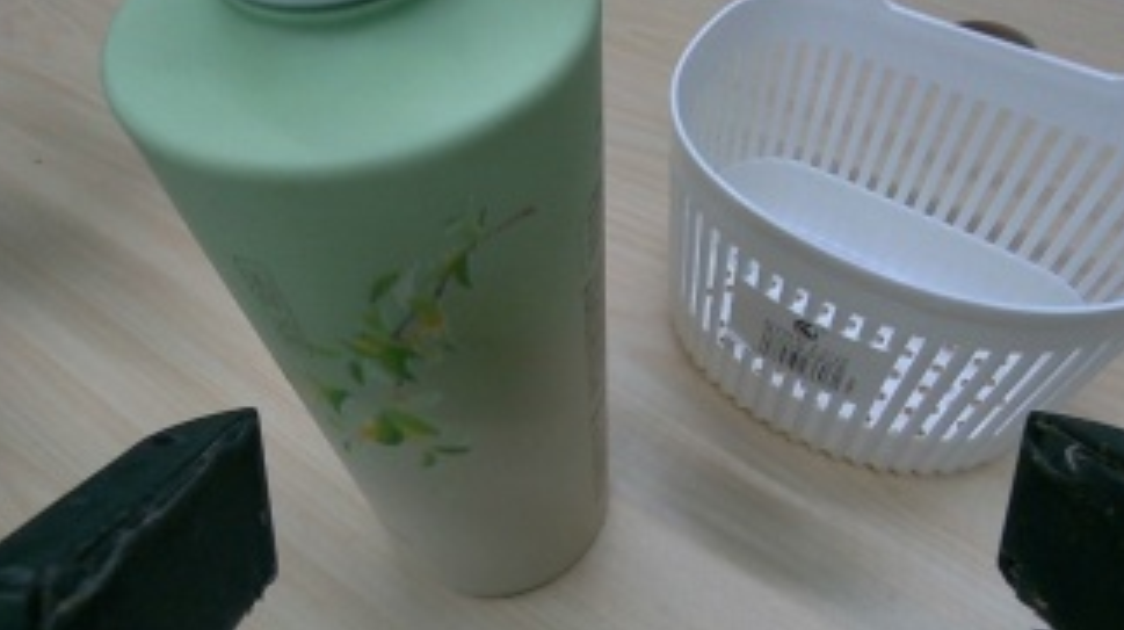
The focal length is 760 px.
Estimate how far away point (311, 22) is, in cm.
10.5
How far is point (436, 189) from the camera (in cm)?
10.5
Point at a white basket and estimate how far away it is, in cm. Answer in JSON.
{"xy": [958, 200], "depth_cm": 28.6}
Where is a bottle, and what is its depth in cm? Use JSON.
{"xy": [356, 106], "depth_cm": 10.1}
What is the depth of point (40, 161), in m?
0.390
